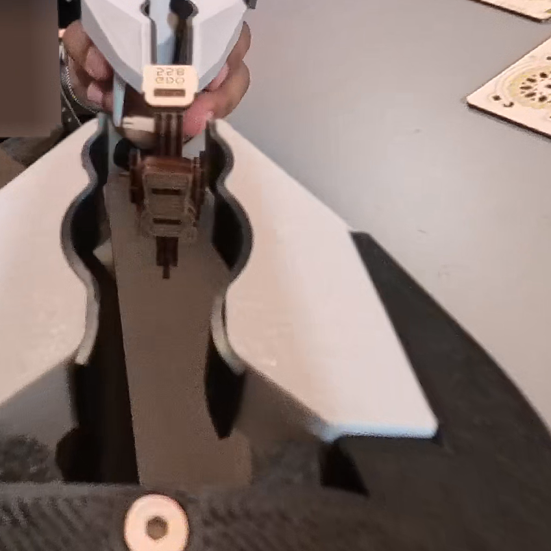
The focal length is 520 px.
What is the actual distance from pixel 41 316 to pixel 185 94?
0.089m

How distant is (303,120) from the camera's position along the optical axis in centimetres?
31.4

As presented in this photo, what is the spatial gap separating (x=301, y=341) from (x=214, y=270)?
0.191 metres

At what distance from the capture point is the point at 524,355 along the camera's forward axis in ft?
0.690

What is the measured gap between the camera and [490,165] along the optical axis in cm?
26.0

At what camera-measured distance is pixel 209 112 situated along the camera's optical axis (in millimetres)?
223

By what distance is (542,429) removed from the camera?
7.6cm

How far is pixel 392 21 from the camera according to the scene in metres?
0.349

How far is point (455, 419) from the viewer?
0.075 metres

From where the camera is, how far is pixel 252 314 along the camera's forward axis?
81mm

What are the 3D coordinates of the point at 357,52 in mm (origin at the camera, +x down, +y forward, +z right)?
(-146, 339, 53)

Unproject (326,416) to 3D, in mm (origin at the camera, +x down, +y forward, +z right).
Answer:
(16, 71, 5)

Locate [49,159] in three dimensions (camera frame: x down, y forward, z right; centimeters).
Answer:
(-2.4, 10.2, -4.8)

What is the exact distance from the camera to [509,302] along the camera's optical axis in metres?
0.222
